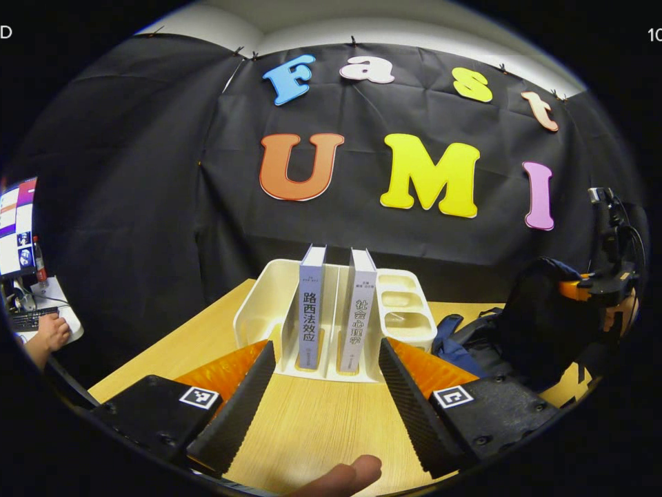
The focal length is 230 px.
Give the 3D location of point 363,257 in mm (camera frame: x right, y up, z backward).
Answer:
(61, -18, -409)

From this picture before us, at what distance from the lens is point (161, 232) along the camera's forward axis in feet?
2.08

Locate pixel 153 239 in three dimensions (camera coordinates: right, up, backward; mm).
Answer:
(-642, 38, -608)

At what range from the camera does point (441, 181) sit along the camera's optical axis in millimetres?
653

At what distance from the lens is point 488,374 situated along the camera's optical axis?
0.30 m

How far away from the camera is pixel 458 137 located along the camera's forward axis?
608 mm

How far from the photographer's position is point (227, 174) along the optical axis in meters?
0.74

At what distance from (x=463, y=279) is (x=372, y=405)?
58.3 cm

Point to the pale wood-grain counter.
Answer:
[312,420]

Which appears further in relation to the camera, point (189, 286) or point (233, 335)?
point (189, 286)

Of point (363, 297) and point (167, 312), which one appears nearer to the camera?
point (363, 297)

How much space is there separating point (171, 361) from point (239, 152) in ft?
2.60

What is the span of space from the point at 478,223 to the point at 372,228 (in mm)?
380

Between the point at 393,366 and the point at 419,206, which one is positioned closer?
the point at 393,366

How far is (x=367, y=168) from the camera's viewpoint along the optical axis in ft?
2.25

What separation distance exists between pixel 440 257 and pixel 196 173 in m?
0.98

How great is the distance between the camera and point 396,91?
599 millimetres

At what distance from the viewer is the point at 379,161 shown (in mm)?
677
